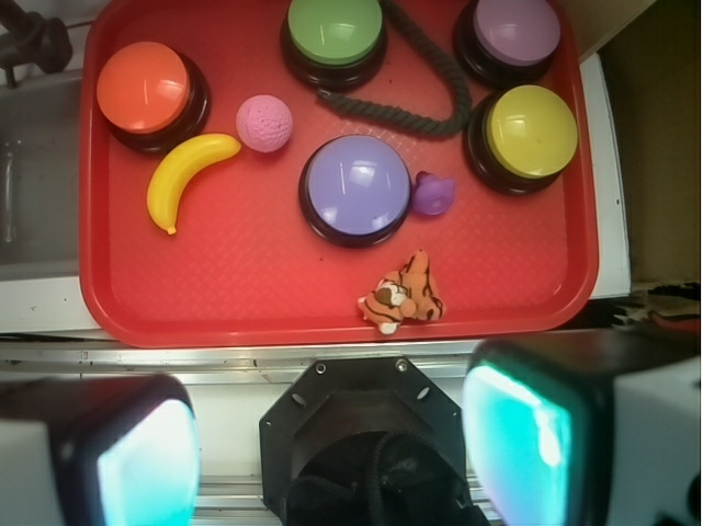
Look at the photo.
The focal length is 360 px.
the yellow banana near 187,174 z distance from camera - 27.3 centimetres
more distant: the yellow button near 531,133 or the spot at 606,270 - the spot at 606,270
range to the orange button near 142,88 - 25.6 centimetres
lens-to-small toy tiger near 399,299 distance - 26.2 centimetres
